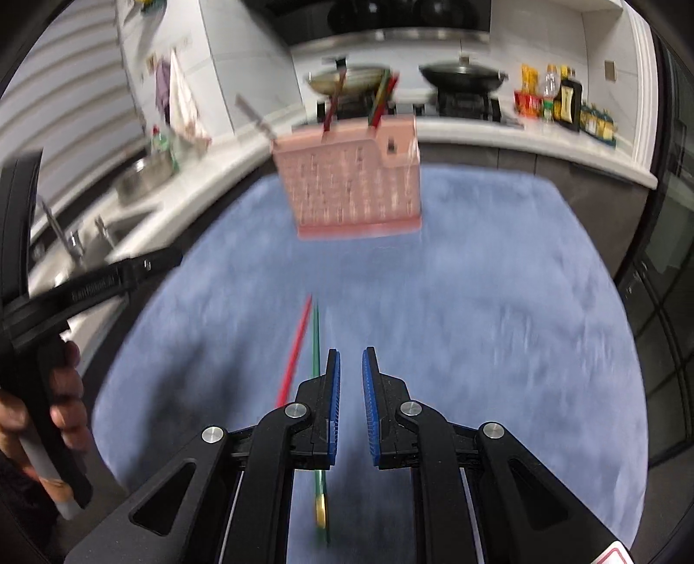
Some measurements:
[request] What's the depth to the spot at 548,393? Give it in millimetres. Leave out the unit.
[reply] 177
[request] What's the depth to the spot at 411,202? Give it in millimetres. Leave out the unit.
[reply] 337
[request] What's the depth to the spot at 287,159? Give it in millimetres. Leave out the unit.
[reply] 303
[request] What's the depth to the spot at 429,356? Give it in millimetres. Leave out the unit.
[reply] 232
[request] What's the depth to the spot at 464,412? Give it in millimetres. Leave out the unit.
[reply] 189
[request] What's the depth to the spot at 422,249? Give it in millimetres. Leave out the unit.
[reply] 332
